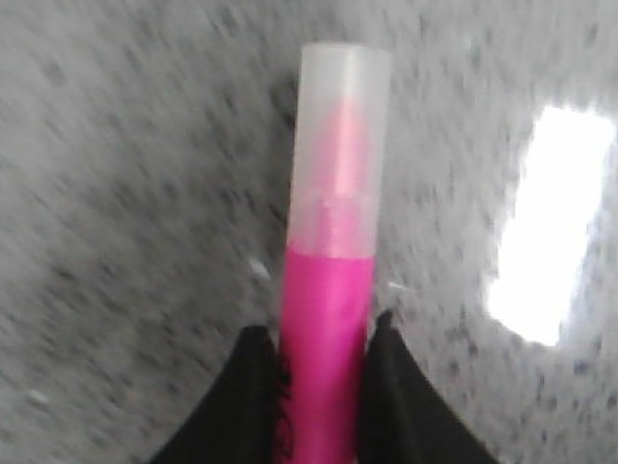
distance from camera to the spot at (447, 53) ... 15 centimeters
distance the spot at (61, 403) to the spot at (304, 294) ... 9 centimeters
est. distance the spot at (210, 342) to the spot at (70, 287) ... 3 centimeters
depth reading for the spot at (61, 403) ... 17 centimeters
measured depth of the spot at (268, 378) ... 10 centimeters
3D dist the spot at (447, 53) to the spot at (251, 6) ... 5 centimeters
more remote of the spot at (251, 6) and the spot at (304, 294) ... The spot at (251, 6)
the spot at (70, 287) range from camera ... 16 centimeters
